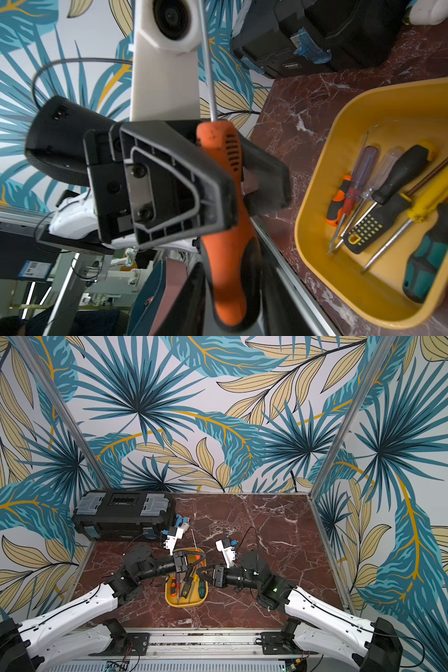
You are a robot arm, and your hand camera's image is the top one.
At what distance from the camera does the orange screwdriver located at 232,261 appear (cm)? Estimated at 7.1 centimetres.
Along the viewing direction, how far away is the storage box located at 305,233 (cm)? 29.3 centimetres from the camera.
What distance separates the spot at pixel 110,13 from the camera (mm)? It's roughly 507 millimetres from the lens.
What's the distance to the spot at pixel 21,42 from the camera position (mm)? 478 millimetres from the camera.
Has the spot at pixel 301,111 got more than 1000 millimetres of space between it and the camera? No
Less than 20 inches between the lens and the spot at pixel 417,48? Yes
